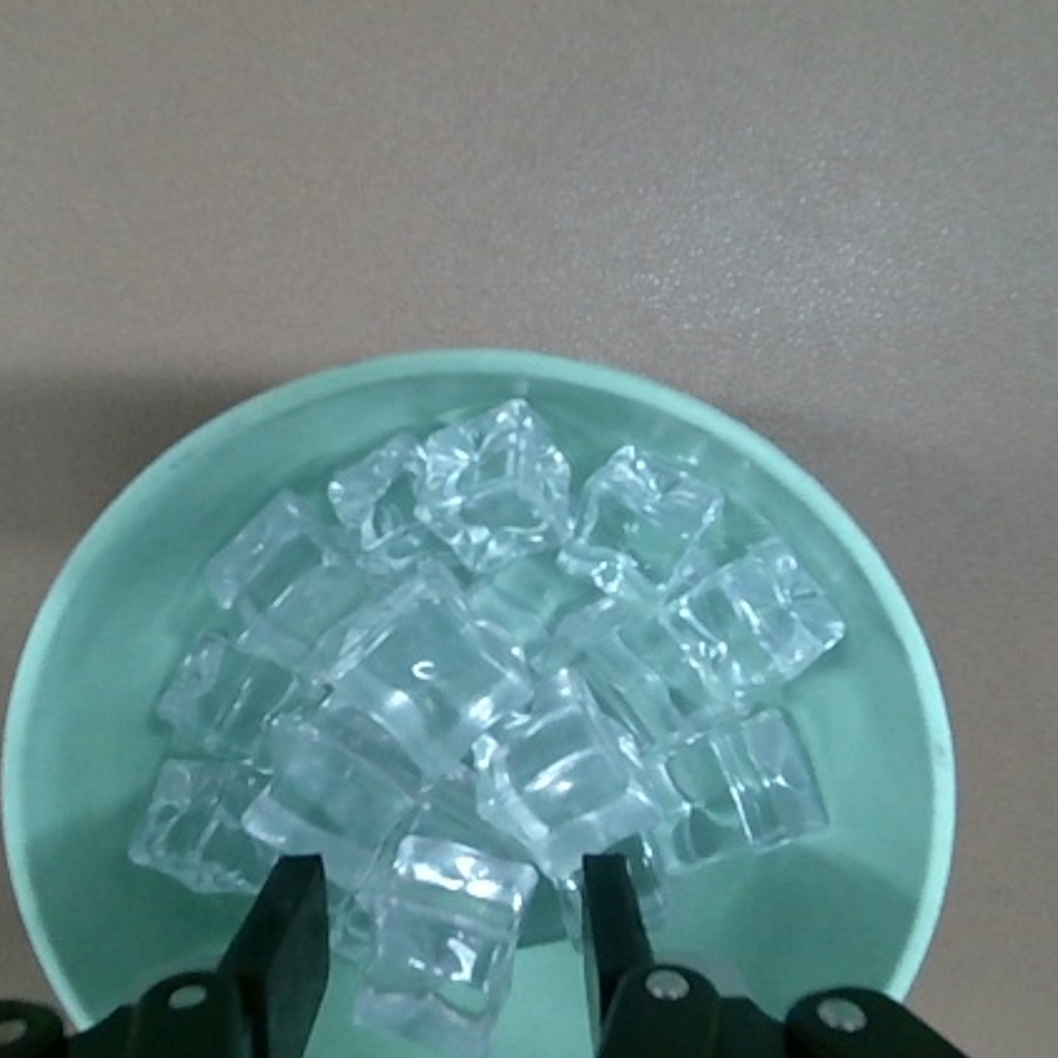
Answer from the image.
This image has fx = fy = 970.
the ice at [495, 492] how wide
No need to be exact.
About 1 inch
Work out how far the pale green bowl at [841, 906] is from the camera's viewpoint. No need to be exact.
About 6 inches
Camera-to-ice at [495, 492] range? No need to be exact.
About 6 inches
